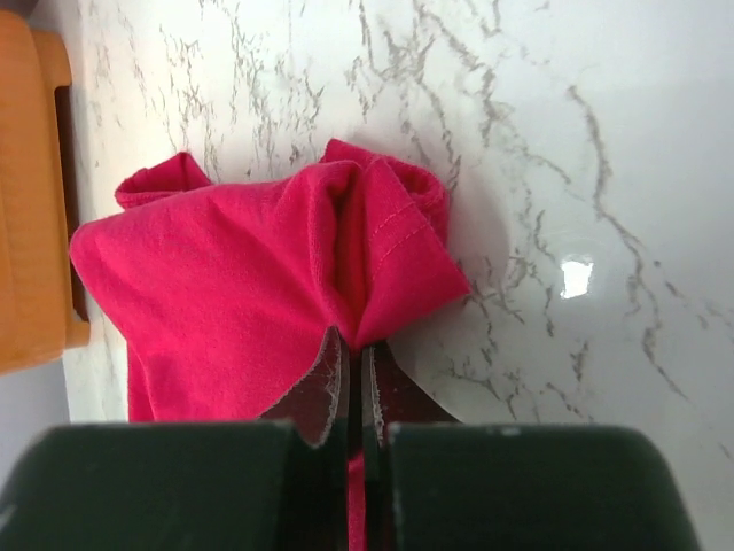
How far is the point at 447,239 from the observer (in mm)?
131

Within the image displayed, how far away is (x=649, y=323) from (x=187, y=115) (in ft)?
0.79

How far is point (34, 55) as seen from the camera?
39.0 centimetres

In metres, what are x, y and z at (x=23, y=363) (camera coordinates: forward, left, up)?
(0.453, 0.349, -0.089)

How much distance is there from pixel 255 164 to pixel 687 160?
0.16 metres

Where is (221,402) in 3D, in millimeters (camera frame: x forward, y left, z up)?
(181, 58, -51)

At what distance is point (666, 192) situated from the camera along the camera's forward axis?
9.0 cm

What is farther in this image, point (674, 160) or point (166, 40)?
point (166, 40)

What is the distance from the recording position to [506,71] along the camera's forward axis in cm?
11.2

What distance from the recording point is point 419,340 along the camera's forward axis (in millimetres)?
144

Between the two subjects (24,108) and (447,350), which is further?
(24,108)

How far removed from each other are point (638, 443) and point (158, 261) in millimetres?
180

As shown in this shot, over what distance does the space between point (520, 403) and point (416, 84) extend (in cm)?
9.5

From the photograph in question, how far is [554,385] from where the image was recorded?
113 mm

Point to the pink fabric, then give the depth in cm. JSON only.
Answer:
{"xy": [229, 276], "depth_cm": 16.2}

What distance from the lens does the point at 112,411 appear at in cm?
45.3

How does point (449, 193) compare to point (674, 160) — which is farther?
point (449, 193)

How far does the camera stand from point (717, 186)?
0.09 meters
